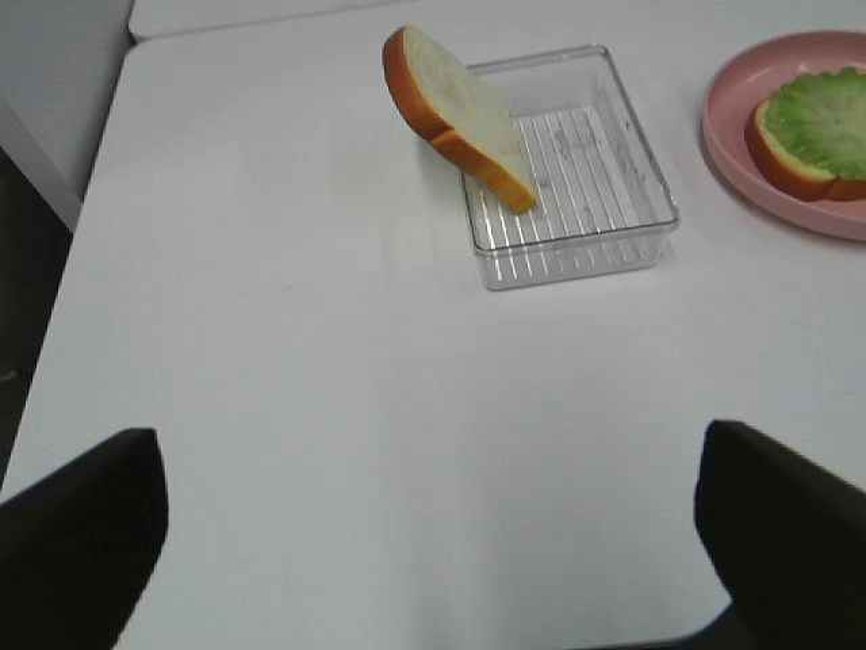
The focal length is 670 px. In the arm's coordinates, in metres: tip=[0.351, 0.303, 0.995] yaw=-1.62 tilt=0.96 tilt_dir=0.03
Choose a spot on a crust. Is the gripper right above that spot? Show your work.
Crust: pixel (413, 107)
Spot straight below the gripper: (477, 647)
Offset right in the image ≈ -0.026 m
Offset up in the image ≈ 0.292 m
Image right, in the arm's axes = (cos(yaw), sin(yaw)) = (cos(-1.62), sin(-1.62)) = (-0.049, -0.999)
Image up, in the arm's axes = (-sin(yaw), cos(yaw)) = (0.999, -0.049)
Move = offset right * image right + offset up * image up = -0.026 * (-0.049, -0.999) + 0.292 * (0.999, -0.049) = (0.293, 0.012) m
Target = tip + move = (0.351, 0.303) + (0.293, 0.012) = (0.644, 0.315) m
Length of the move = sqrt(0.293^2 + 0.012^2) = 0.293 m
Lined up (within 0.02 m)? 0.293 >= 0.02, so no
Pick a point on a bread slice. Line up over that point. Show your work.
Bread slice: pixel (449, 107)
Spot straight below the gripper: (477, 647)
Offset right in the image ≈ -0.004 m
Offset up in the image ≈ 0.308 m
Image right, in the arm's axes = (cos(yaw), sin(yaw)) = (cos(-1.62), sin(-1.62)) = (-0.049, -0.999)
Image up, in the arm's axes = (-sin(yaw), cos(yaw)) = (0.999, -0.049)
Move = offset right * image right + offset up * image up = -0.004 * (-0.049, -0.999) + 0.308 * (0.999, -0.049) = (0.308, -0.011) m
Target = tip + move = (0.351, 0.303) + (0.308, -0.011) = (0.659, 0.292) m
Length of the move = sqrt(0.308^2 + (-0.011)^2) = 0.308 m
Already lined up (within 0.02 m)? 0.308 >= 0.02, so no
